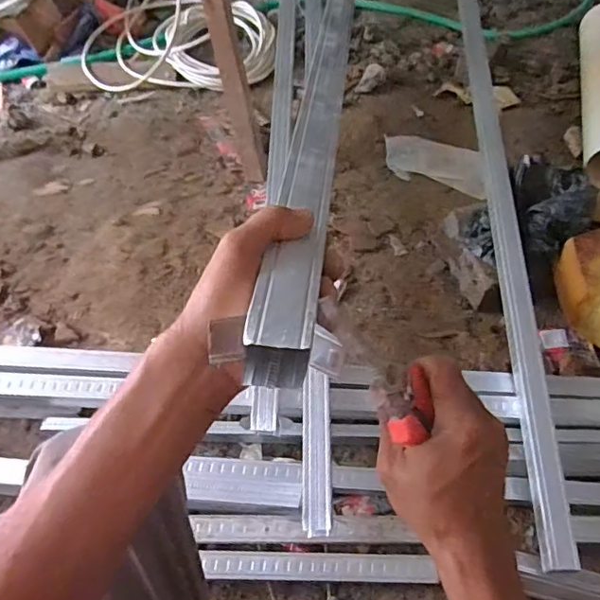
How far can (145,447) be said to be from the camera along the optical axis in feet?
0.981

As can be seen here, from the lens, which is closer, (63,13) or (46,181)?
(46,181)

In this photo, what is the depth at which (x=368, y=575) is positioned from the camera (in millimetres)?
672

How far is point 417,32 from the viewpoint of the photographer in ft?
4.980

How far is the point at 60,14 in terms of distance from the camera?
144.2 cm

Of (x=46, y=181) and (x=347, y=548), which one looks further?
(x=46, y=181)

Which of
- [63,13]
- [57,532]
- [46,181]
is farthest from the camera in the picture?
[63,13]

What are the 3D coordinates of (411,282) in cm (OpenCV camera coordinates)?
(20.8, -3.0, 100.3)

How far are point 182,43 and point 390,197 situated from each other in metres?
0.730

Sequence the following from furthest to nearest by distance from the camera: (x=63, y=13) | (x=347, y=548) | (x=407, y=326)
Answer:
(x=63, y=13)
(x=407, y=326)
(x=347, y=548)

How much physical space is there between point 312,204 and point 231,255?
9.0 cm

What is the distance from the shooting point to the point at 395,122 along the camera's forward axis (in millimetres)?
1294

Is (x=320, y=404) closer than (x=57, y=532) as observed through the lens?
No

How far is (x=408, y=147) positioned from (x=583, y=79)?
1.502 feet

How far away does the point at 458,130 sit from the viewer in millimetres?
1231

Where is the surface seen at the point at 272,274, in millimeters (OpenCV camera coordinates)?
(-15, -13, 313)

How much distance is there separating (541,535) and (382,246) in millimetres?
598

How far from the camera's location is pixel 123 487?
0.965 feet

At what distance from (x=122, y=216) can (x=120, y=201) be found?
3.1 cm

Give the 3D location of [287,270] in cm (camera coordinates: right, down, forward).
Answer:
(-0.6, -1.6, 31.8)

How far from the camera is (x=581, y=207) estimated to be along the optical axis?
35.48 inches

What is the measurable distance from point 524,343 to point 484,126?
18.83 inches

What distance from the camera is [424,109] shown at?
1.305 m
